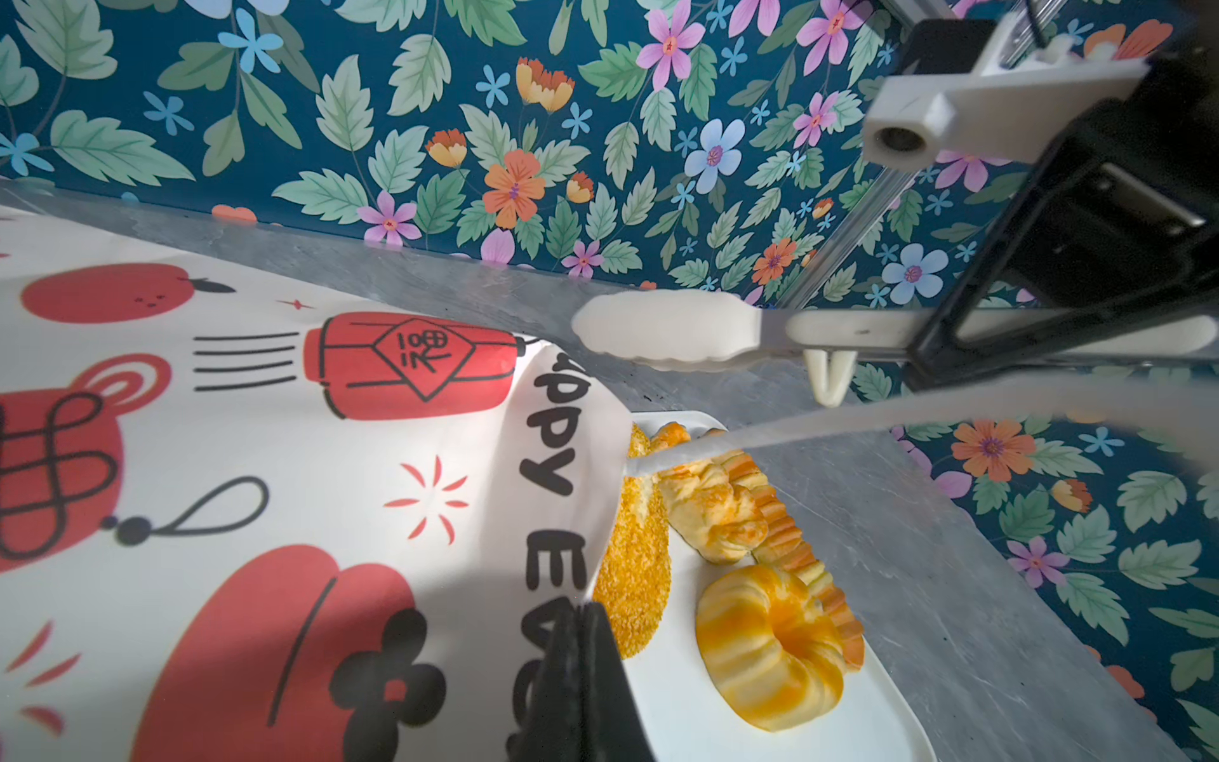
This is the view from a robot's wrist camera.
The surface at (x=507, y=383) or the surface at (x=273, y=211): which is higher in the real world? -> The surface at (x=507, y=383).
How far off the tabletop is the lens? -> Around 260 mm.
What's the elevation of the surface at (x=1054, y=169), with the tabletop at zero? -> Around 281 mm.
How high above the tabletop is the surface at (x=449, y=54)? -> Around 165 mm.
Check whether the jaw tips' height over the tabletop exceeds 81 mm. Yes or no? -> Yes.
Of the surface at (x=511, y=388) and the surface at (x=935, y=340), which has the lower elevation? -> The surface at (x=511, y=388).
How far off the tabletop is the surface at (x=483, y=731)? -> Around 151 mm.
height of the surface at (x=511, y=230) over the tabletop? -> Around 24 mm.
